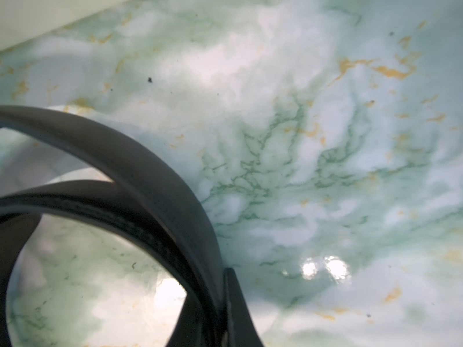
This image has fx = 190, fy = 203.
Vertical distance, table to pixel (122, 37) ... 0 mm
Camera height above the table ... 94 mm
